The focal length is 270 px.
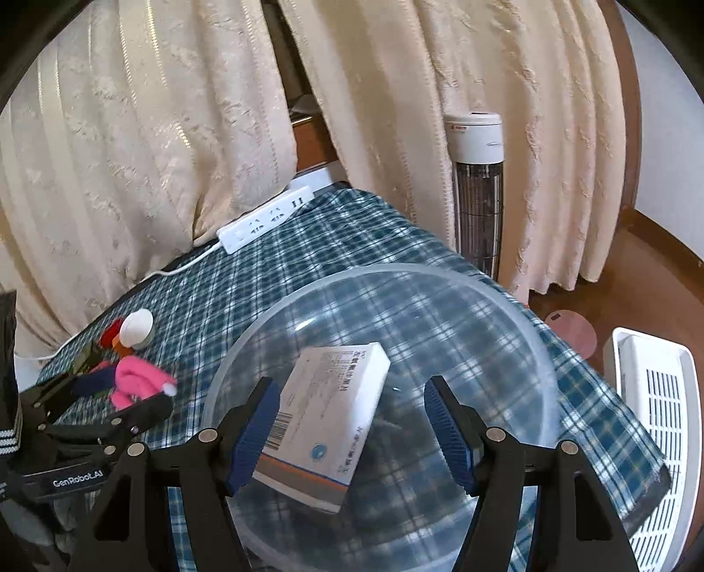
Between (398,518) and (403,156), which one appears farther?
(403,156)

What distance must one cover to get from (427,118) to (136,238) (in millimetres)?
579

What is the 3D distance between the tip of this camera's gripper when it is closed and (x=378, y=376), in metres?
0.027

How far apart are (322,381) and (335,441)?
42 mm

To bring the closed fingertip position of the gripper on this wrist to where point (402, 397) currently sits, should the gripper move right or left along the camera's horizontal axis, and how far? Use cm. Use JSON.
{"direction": "right", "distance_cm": 3.1}

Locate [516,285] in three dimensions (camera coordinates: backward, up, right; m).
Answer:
(-0.792, 0.079, 0.547)

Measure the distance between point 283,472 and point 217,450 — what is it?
7.0 cm

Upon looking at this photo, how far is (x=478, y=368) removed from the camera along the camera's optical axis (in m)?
0.169

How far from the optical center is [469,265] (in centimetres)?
24.4

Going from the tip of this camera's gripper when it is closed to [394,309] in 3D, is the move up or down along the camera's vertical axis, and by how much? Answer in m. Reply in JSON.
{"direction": "up", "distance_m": 0.036}

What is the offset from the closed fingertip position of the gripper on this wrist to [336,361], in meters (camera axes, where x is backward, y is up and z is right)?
(-0.038, 0.004, -0.012)

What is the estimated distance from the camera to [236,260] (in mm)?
395

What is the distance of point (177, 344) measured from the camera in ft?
0.920

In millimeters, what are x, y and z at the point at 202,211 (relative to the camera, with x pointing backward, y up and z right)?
(-449, 192, -298)

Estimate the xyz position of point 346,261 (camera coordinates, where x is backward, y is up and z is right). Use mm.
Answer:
(-297, 53, -8)

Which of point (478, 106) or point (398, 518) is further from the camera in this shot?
point (478, 106)

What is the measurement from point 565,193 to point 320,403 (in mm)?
1027

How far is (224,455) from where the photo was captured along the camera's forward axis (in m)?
0.066

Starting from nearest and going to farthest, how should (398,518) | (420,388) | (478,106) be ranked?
(398,518)
(420,388)
(478,106)

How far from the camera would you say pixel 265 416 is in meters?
0.095

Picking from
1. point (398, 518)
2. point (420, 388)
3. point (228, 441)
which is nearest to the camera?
point (228, 441)

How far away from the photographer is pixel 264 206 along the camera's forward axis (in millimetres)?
421

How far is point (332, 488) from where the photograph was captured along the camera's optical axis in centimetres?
10.8

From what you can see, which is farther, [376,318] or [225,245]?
[225,245]

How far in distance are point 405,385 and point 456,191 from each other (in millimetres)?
444

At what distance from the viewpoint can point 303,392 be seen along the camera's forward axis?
160 mm

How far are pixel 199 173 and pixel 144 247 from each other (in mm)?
193
